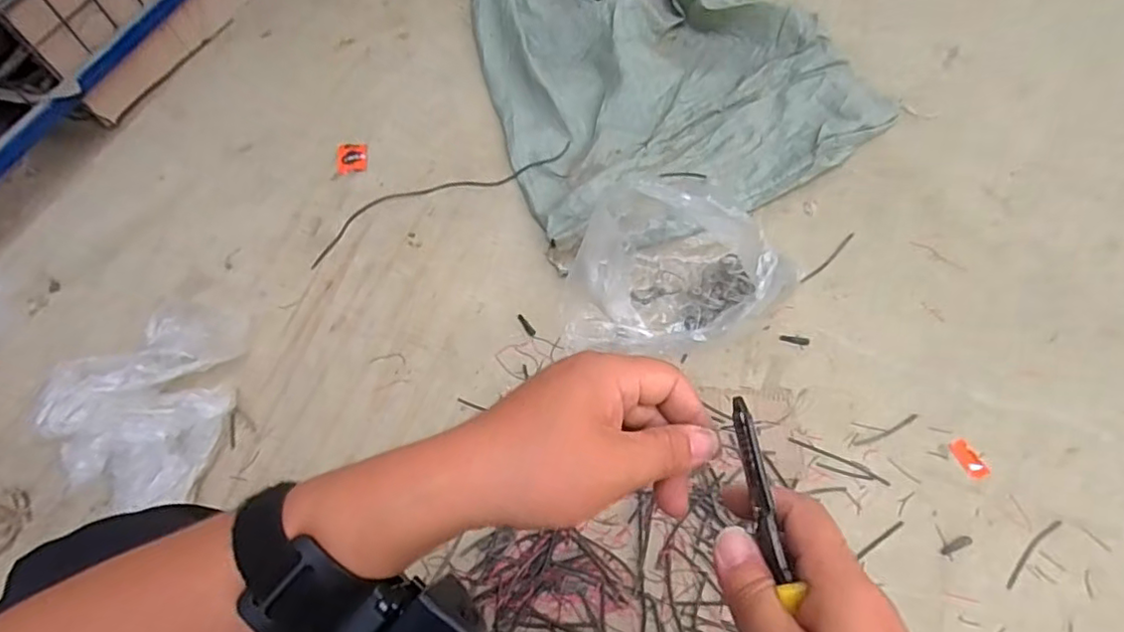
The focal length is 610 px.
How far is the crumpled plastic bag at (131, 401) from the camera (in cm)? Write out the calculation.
Edge pixels: (35, 406), (236, 405)
True size ≈ 25.8 cm
Size in pixels = √((236 − 35)² + (406 − 405)²) = 201 px
Depth = focal length × true size ÷ size in pixels = 610 × 25.8 ÷ 201 = 78.3 cm
